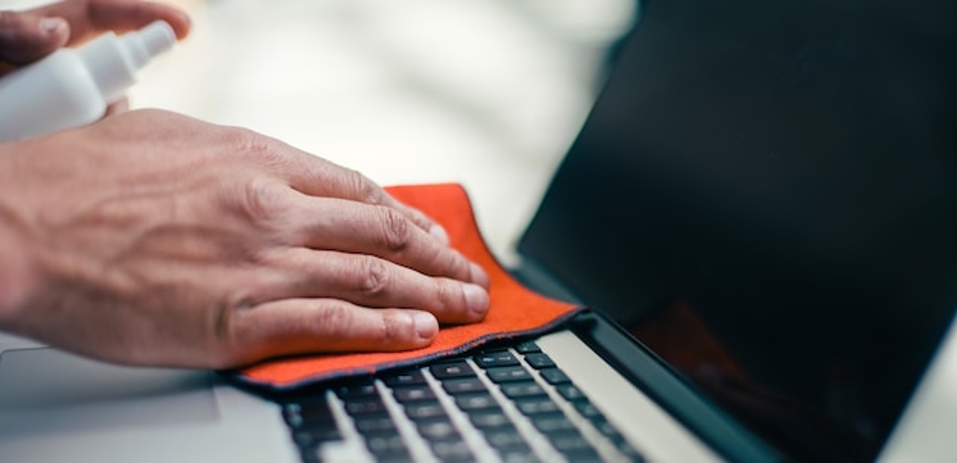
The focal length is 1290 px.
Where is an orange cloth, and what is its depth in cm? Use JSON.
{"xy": [448, 339], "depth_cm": 45.2}
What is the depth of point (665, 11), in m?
0.525
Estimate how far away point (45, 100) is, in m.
0.438
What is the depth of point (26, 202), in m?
0.400
